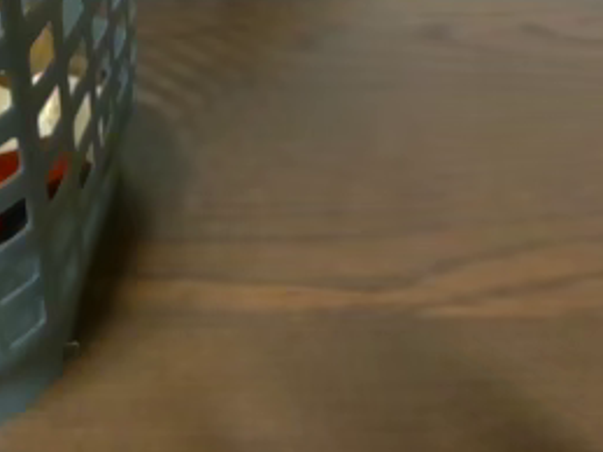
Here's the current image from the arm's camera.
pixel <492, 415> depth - 11.8 inches.
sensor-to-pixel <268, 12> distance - 22.8 inches.
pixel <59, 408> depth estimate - 11.8 inches.
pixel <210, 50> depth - 20.9 inches.
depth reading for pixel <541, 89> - 19.1 inches.
